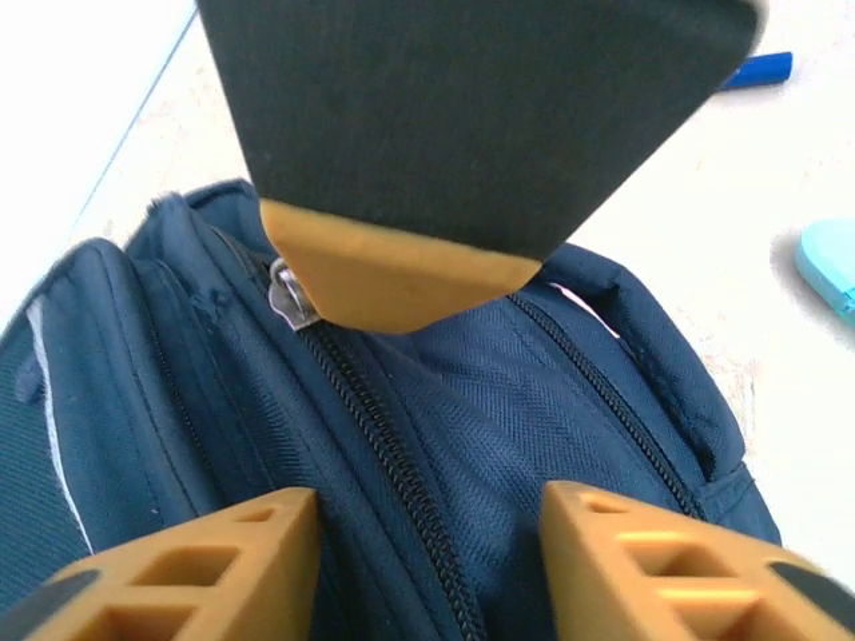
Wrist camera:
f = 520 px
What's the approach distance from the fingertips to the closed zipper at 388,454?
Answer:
Roughly 0.4 inches
